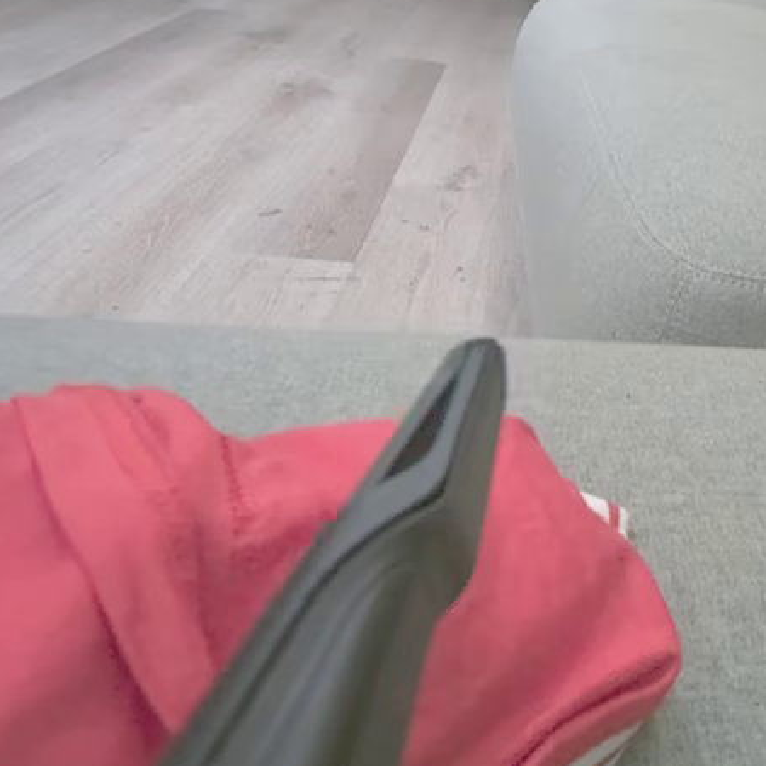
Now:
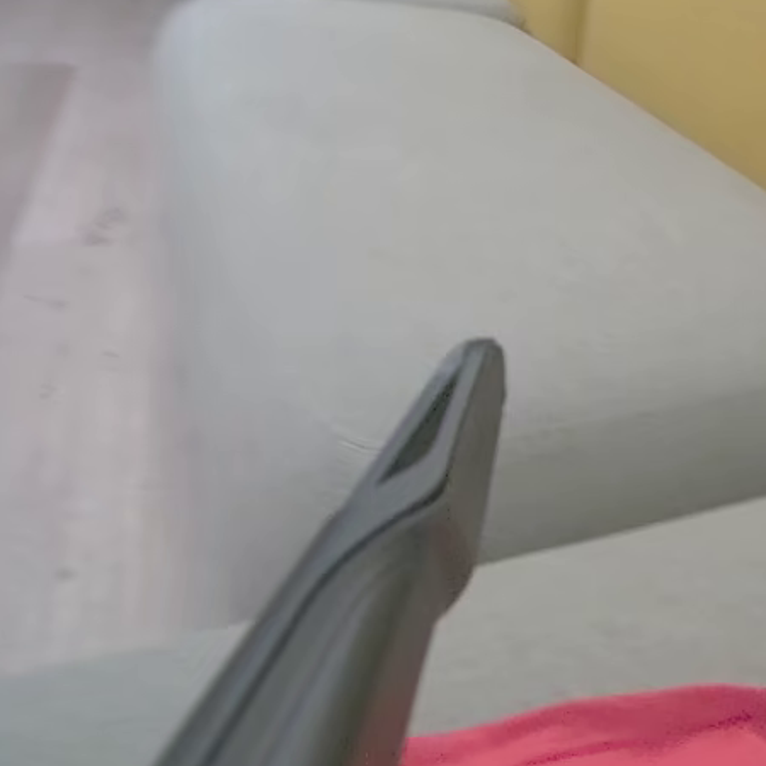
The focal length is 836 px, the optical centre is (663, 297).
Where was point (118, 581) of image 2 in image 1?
hidden
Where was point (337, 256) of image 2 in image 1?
[682, 143]
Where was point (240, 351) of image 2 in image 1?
[598, 205]
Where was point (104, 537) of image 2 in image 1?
hidden
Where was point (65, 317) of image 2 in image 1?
[427, 238]
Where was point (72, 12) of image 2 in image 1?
[443, 26]
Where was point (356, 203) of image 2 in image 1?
[697, 112]
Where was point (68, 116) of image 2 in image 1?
[437, 98]
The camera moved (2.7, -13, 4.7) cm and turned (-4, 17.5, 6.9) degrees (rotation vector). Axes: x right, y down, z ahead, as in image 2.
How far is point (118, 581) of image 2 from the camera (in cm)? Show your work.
Match in image 1: hidden, so can't triangulate
Estimated depth ≈ 72.5 cm
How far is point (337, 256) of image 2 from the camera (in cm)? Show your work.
Match in image 1: (682, 143)
Lens distortion: small
Corrected for the turn = (682, 143) rotated by (4, -17.5, -6.9) degrees = (395, 88)
Shift in y = 88 − 256 = -168 px
Pixels from centre = 88 − 297 = -209 px
Depth = (focal length × move down − pixels from centre × move ahead) / shift = (836 × (-13) − (-209) × 4.7) / (-168) = (-10868 − (-982.3)) / (-168) = -9885.7 / (-168) = 58.8 cm
